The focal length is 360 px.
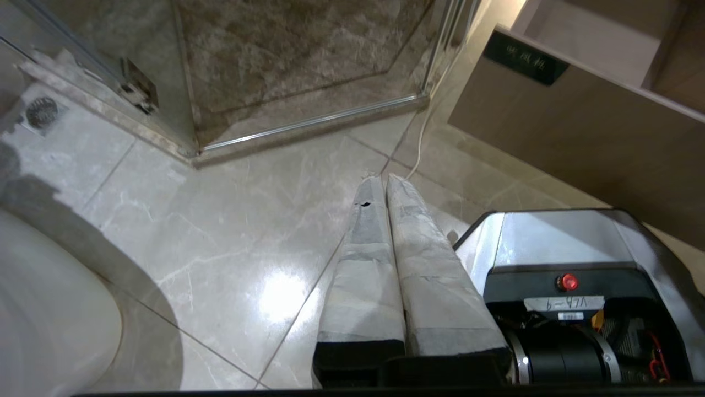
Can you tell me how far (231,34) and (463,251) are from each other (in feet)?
2.38

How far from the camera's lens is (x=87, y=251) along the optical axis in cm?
73.8

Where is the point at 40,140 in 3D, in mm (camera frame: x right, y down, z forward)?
(-690, -137, 801)

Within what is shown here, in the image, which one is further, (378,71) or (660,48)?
(378,71)

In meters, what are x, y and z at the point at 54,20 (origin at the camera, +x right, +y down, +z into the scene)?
(-0.330, -0.203, 0.403)

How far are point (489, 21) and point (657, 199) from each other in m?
0.57

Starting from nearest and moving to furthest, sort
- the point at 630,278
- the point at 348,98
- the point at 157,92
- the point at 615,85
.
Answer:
the point at 615,85 → the point at 630,278 → the point at 157,92 → the point at 348,98

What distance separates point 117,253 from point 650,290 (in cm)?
94.5

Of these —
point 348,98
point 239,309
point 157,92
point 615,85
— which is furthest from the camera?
point 348,98

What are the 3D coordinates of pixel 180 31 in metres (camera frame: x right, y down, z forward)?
(-0.404, -0.406, 0.852)

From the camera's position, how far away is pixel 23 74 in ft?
2.70

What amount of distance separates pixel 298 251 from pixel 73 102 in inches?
24.67

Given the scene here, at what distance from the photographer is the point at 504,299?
1.656 ft

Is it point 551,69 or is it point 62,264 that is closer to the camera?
point 551,69

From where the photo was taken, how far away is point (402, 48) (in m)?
0.84

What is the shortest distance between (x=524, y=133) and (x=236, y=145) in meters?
0.56

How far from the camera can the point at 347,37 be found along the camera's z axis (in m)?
0.85

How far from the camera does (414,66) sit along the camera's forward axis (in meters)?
0.83

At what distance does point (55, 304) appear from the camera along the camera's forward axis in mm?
589

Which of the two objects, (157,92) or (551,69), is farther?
(157,92)

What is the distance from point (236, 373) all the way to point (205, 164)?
1.418 ft

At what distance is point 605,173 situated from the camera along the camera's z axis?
1.741 ft

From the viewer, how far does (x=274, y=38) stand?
846 millimetres
